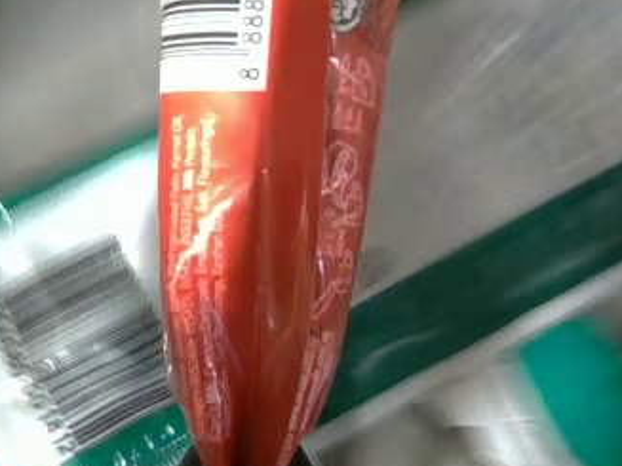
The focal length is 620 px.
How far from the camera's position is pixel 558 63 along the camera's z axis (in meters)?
0.14

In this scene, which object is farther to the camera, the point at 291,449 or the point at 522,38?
the point at 522,38

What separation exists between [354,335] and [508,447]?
0.04 meters

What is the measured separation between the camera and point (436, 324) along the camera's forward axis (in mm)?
137

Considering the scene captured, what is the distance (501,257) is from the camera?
5.49 inches

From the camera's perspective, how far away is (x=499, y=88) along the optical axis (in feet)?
0.45

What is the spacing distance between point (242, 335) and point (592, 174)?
3.93 inches

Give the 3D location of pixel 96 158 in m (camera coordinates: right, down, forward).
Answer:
(-0.044, -0.015, 0.122)

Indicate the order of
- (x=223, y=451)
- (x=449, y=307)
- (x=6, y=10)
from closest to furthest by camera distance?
(x=223, y=451)
(x=6, y=10)
(x=449, y=307)

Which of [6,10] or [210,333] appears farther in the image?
[6,10]

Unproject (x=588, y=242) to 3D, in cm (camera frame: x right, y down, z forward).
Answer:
(6.0, 0.2, 14.3)

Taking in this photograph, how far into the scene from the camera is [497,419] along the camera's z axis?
0.463ft

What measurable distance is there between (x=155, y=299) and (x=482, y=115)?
0.260 ft

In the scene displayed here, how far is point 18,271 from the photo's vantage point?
12.1 centimetres

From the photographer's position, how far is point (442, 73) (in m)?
0.14

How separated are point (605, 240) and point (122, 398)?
11.1 centimetres

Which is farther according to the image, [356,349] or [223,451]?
[356,349]

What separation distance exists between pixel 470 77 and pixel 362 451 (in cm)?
8.4

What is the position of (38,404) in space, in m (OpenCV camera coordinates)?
(-0.057, 0.036, 0.123)

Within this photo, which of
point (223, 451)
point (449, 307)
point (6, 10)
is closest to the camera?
point (223, 451)

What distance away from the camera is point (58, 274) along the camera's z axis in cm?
12.2

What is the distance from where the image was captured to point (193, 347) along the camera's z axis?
0.245 ft
